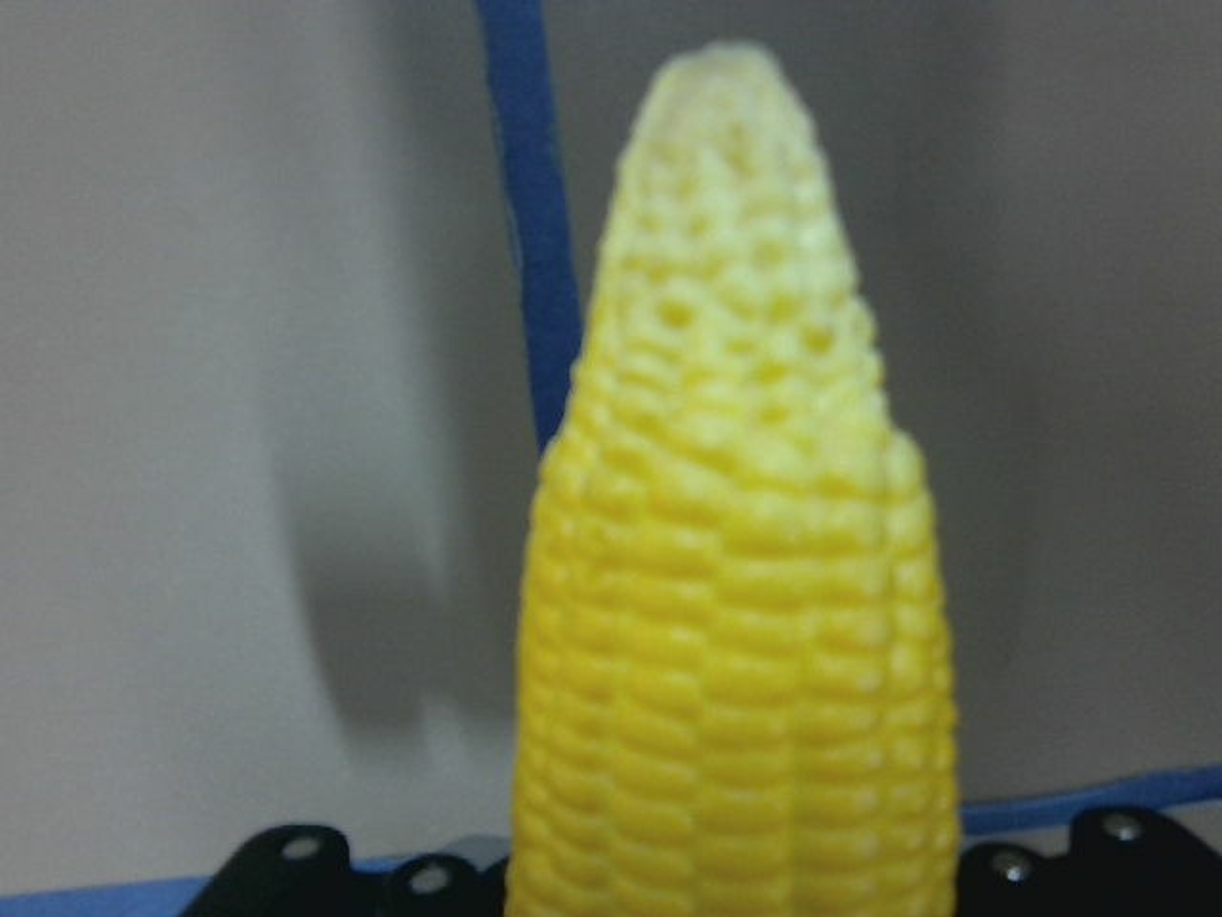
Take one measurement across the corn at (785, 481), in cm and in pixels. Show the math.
True size ≈ 4.4 cm
Endpoints: (541, 481), (923, 481)
Apparent size = 923 − 541 = 382 px
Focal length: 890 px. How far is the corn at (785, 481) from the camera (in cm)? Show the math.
Distance from the camera = focal length × true size ÷ apparent size = 890 × 4.4 ÷ 382 = 10.3 cm
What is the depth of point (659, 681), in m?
0.10
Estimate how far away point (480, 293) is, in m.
0.15
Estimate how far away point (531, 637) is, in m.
0.11
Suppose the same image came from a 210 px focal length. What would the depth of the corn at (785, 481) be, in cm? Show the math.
Distance from the camera = focal length × true size ÷ apparent size = 210 × 4.4 ÷ 382 = 2.4 cm
